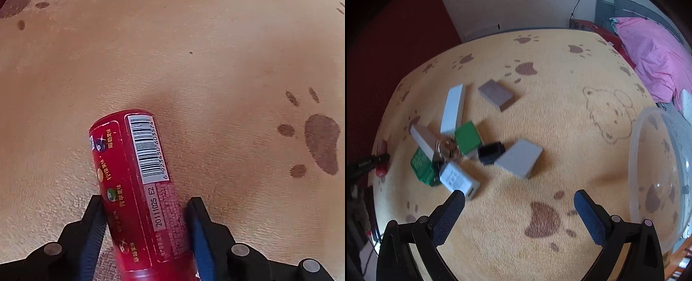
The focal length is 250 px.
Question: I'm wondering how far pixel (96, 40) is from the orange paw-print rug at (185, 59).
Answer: Around 6 cm.

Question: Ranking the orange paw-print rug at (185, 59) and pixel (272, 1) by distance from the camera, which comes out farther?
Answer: Pixel (272, 1).

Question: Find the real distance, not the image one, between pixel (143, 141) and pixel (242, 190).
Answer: Around 7 cm.

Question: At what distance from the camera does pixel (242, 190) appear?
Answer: Around 14 cm.

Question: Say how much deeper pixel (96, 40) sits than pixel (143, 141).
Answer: Around 5 cm.

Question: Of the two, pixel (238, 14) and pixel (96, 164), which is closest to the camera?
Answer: Pixel (96, 164).

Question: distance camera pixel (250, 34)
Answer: Around 17 cm.

